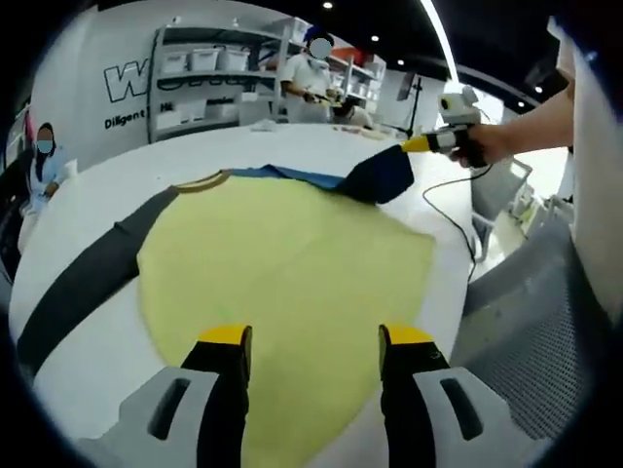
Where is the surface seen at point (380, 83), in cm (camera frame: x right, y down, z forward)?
(156.9, -366.5, 390.3)

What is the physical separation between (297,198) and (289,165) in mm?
191

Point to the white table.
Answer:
(88, 195)

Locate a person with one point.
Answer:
(44, 161)

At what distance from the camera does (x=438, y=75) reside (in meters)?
3.53

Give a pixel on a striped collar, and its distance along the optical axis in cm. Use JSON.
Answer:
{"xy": [201, 181], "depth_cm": 35.5}

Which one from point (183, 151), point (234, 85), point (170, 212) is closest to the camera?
point (170, 212)

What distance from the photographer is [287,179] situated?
0.40 metres

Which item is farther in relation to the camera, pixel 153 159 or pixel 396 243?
pixel 153 159

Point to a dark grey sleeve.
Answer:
(78,283)

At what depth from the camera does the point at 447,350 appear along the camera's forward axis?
152 millimetres

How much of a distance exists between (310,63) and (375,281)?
6.043 ft

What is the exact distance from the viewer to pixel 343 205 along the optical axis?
35.7cm

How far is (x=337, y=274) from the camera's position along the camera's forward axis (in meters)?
0.22

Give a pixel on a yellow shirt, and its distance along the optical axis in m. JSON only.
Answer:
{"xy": [282, 253], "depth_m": 0.237}

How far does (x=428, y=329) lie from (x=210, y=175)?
472 millimetres

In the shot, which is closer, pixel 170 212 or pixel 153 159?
pixel 170 212

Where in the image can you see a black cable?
(466, 239)

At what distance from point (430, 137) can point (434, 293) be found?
0.24 metres

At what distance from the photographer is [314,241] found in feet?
0.87

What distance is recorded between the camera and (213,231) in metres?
0.25

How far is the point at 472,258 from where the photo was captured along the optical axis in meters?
0.29

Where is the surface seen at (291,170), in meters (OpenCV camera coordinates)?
(-0.052, -0.137, 0.430)
